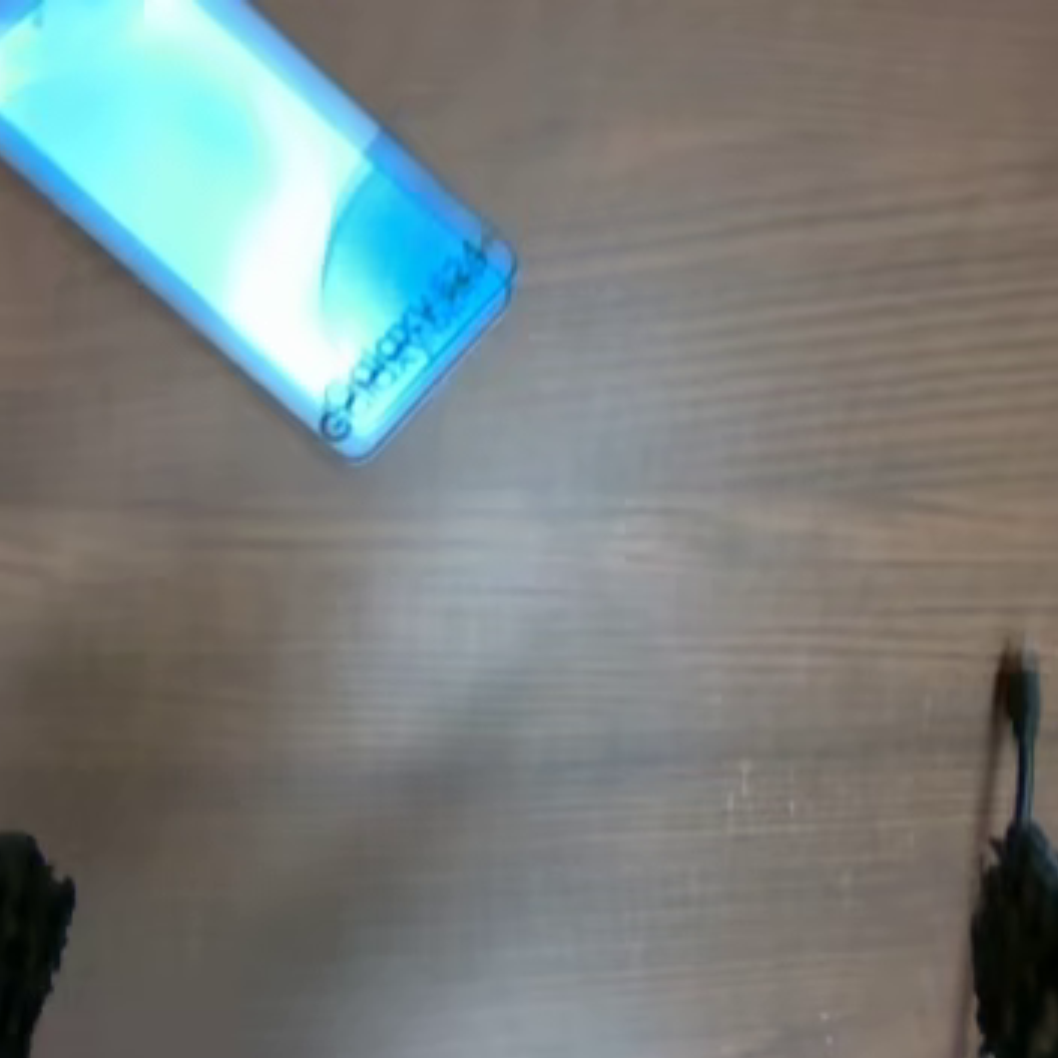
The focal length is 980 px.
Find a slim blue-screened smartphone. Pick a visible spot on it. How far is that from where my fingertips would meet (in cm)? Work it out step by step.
Where the fingertips would meet: at (522, 889), depth ≈ 9.5 cm
Slim blue-screened smartphone: at (151, 103), depth ≈ 26.9 cm
Forward = object depth - fingertip depth = 26.9 - 9.5 = 17.4 cm
Right of the fingertips ≈ -10.4 cm
Down from the fingertips ≈ -15.5 cm
Total distance = √(forward² + right² + down²) = √(17.4² + (-10.4)² + (-15.5)²) = 25.5 cm
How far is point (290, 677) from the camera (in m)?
0.275
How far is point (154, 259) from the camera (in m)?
0.268
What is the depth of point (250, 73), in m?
0.274
